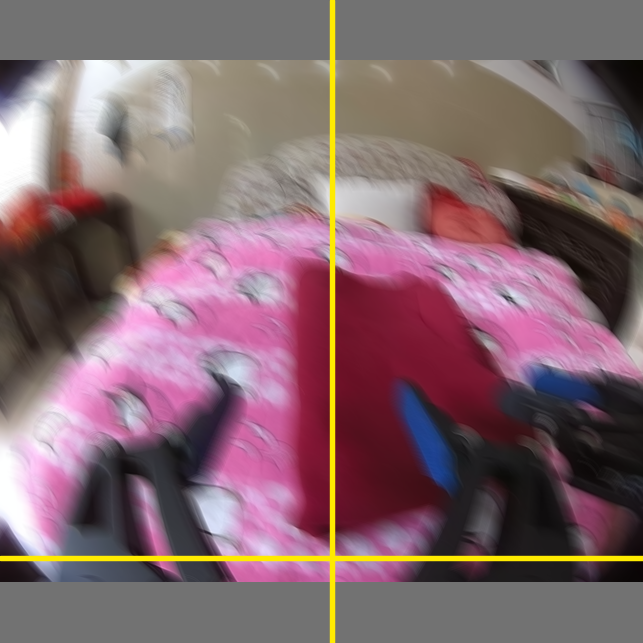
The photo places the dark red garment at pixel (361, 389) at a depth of 6.2 inches.
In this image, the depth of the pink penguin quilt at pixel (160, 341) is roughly 9.1 inches.
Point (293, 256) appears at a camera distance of 13.6 inches.
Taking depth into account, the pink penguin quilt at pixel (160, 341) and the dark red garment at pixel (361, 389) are 8.5 inches apart.
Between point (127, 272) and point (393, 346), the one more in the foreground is point (393, 346).
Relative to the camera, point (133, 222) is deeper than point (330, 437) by 43.3 inches.
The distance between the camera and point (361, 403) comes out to 5.9 inches.
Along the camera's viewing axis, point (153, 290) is 14.4 inches out.
